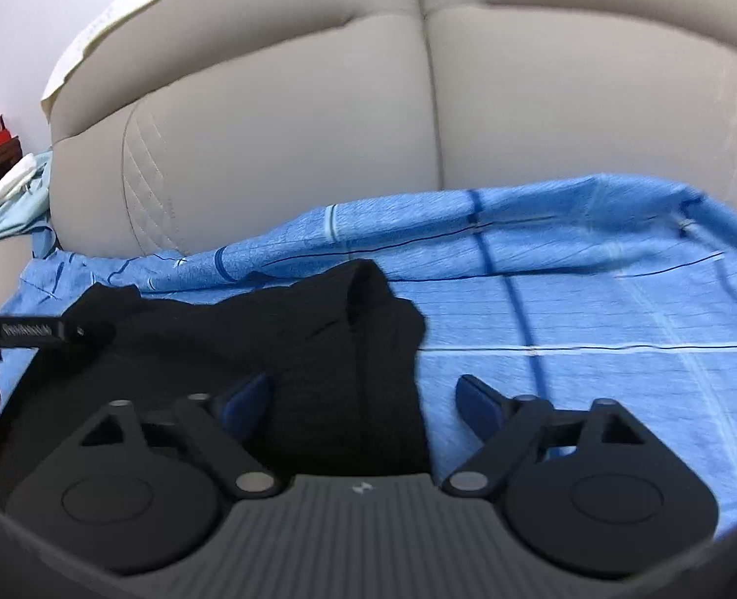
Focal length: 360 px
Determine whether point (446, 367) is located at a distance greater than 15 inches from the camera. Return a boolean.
False

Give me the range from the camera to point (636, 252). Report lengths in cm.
23.0 centimetres

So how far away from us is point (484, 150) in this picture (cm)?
28.4 centimetres

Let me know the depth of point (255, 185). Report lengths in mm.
338 millimetres

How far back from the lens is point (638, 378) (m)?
0.151 metres

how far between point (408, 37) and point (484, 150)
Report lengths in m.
0.138 metres

